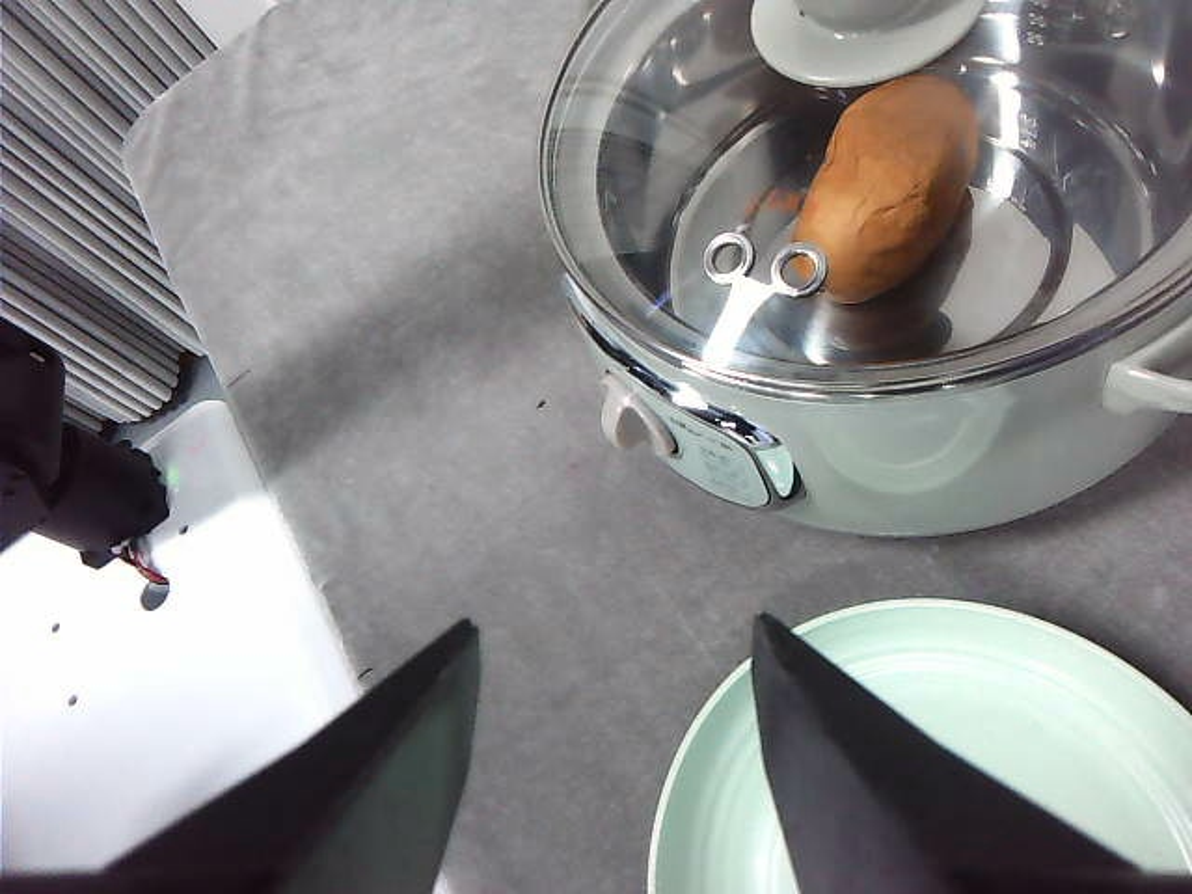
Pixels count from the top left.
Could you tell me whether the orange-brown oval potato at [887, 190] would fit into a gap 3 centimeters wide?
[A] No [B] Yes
A
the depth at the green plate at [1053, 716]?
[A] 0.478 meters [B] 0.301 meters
B
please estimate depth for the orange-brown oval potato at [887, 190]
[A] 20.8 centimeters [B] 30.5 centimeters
B
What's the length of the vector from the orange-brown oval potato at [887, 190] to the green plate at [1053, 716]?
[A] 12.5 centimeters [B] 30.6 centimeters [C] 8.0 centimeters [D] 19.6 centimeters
D
